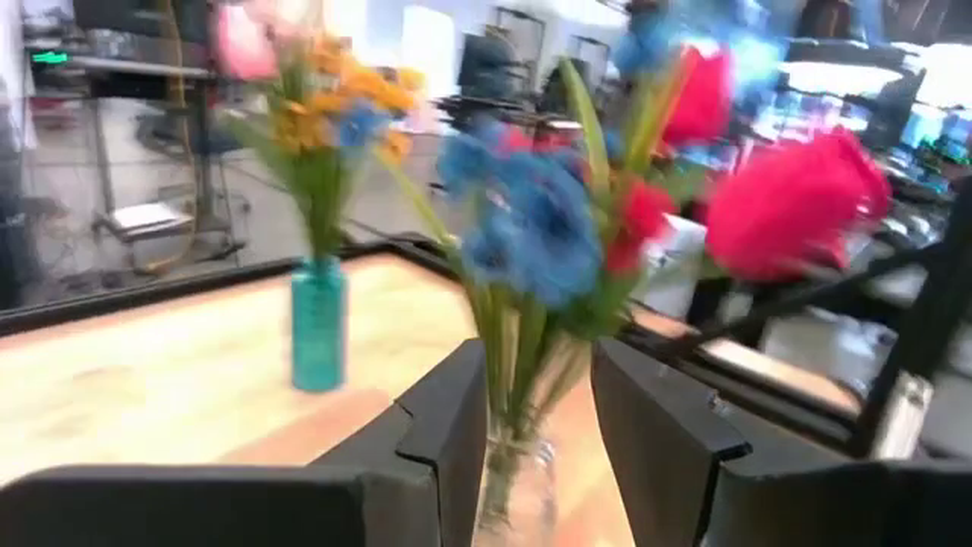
the turquoise vase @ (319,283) depth from viewpoint - 46 centimeters
left/right shift for the turquoise vase - 17 centimeters left
